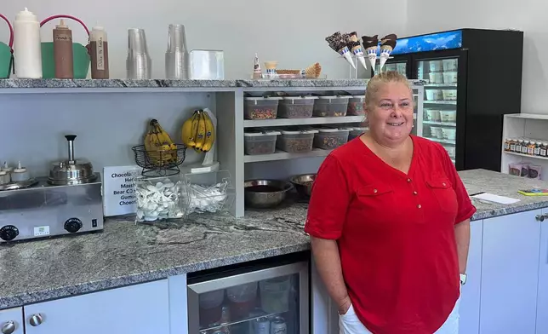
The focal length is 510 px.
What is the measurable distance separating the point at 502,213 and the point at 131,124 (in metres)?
1.73

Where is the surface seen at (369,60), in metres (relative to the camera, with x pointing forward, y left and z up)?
(2.55, -0.47, 0.52)

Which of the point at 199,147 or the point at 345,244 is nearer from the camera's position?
the point at 345,244

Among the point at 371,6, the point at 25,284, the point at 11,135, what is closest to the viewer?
the point at 25,284

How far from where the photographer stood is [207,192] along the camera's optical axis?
89.7 inches

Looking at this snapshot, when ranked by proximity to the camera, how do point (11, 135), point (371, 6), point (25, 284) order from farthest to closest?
point (371, 6) → point (11, 135) → point (25, 284)

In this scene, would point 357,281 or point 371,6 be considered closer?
point 357,281

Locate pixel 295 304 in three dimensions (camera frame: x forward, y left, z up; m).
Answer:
(2.03, -0.09, -0.54)

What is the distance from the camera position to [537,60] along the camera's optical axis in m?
4.04

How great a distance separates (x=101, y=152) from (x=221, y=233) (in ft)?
2.35

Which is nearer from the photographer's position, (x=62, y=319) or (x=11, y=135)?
(x=62, y=319)

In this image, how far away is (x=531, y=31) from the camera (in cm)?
404

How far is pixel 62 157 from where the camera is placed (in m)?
2.25

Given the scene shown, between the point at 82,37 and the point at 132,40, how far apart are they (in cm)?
95

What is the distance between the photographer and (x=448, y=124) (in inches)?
171

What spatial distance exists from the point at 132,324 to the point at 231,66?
2.15 meters

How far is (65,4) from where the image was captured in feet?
9.24

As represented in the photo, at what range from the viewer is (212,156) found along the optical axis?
7.98 ft

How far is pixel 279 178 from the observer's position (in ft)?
9.05

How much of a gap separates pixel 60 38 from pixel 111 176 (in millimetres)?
643

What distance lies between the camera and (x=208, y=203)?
7.48 ft

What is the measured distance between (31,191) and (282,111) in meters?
1.12

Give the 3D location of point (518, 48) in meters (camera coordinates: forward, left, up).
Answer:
(4.11, -1.95, 0.94)
